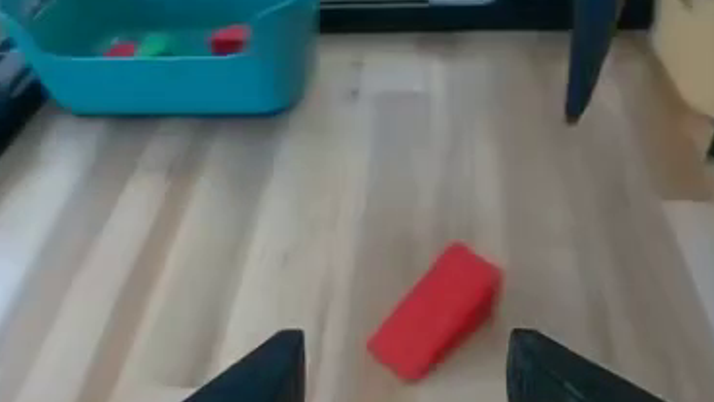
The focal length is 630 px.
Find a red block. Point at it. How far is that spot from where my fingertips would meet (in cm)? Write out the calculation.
Where the fingertips would meet: at (413, 362), depth: about 11.0 cm
Red block: at (443, 307), depth: about 28.2 cm
Forward = object depth - fingertip depth = 28.2 - 11.0 = 17.2 cm
Right of the fingertips: about 2.9 cm
Down from the fingertips: about 0.6 cm
Distance = sqrt(forward^2 + right^2 + down^2) = sqrt(17.2^2 + 2.9^2 + 0.6^2) = 17.5 cm
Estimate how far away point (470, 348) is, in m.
0.285
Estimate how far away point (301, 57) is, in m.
0.422
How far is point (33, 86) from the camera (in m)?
0.453
